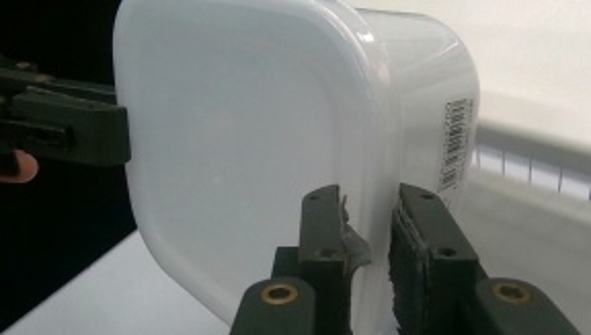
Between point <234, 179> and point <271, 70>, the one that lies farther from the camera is point <234, 179>.
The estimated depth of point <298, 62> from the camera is 115mm.
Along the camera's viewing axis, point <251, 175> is 154mm out.
